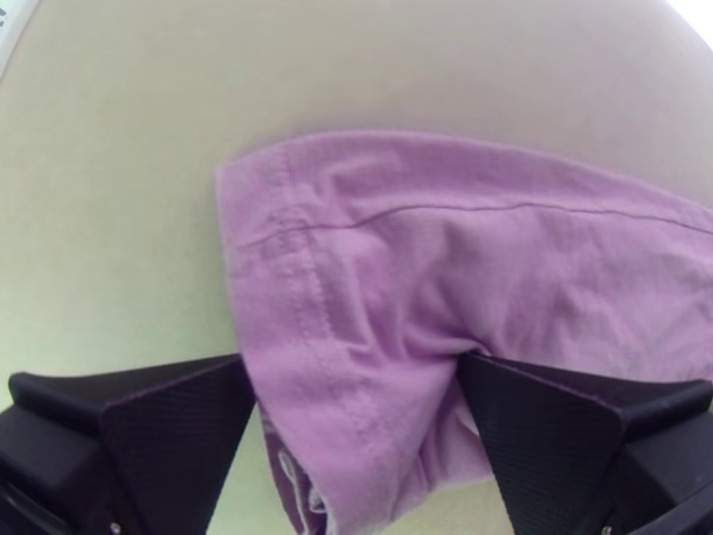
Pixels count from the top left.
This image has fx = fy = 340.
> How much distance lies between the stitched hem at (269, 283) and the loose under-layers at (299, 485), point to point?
About 7.1 cm, straight-line.
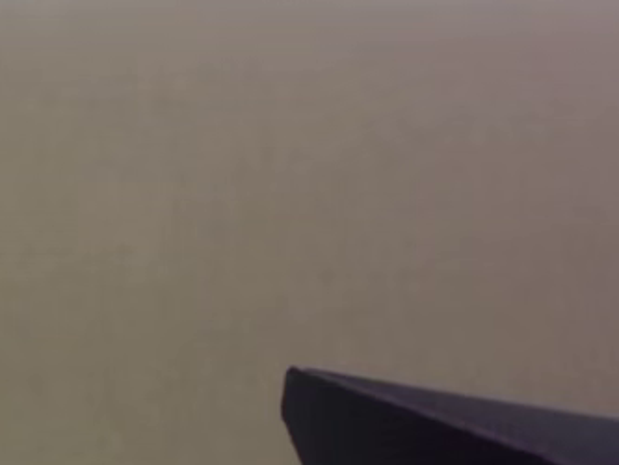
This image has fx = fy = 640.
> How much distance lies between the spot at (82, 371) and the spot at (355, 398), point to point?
About 25.4 cm, straight-line.
